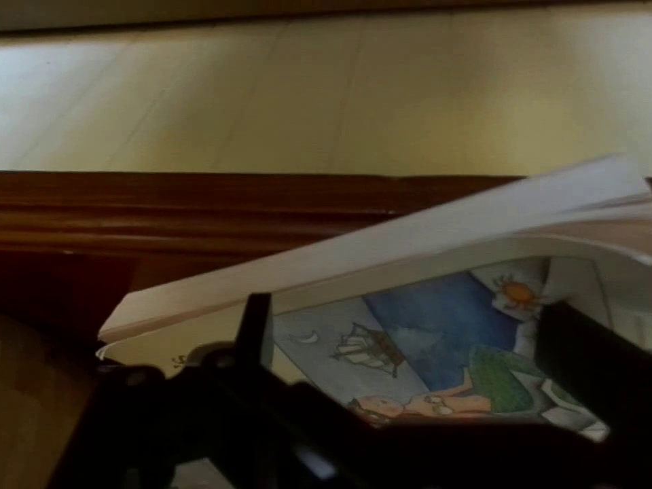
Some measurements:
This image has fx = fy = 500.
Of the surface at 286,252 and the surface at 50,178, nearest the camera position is the surface at 286,252.
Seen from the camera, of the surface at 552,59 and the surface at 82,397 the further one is the surface at 552,59.
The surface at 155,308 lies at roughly 194 mm from the camera.
